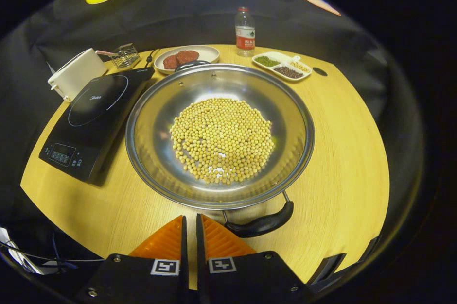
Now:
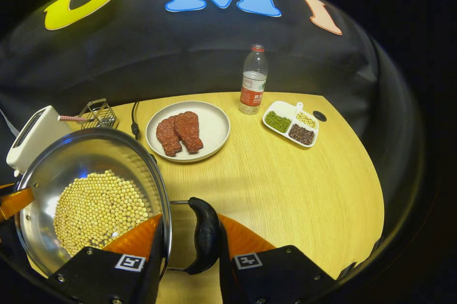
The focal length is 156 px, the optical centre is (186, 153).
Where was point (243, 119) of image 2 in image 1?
[237, 58]
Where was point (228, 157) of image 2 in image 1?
hidden
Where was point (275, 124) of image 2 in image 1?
[263, 62]
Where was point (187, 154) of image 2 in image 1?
hidden
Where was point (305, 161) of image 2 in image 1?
hidden
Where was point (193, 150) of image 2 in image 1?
hidden
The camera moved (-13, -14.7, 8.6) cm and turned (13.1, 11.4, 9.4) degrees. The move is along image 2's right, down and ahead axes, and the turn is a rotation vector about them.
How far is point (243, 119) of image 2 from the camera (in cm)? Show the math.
In image 1: (237, 58)
Lens distortion: too large to triangulate
Estimated depth ≈ 39.7 cm
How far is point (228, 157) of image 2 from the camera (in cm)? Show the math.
In image 1: hidden, so can't triangulate
Estimated depth ≈ 33.3 cm
